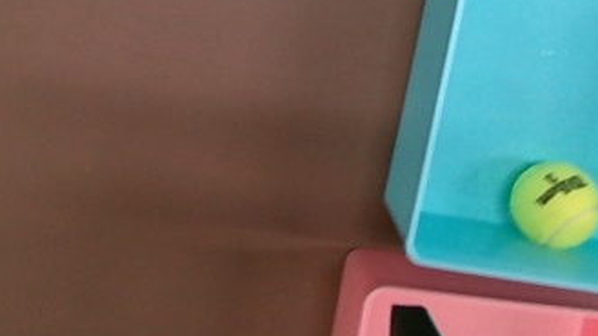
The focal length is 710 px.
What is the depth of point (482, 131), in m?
0.59
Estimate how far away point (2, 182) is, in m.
0.57
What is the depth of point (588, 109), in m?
0.59
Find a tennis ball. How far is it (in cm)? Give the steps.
Position in the image: (555, 200)
Endpoints: (557, 162), (557, 247)
Size in the image = 247 - 162 = 85 px
Physical size ~ 6.7 cm
Distance = focal length * physical size / size in the image = 710 * 6.7 / 85 = 56.0 cm
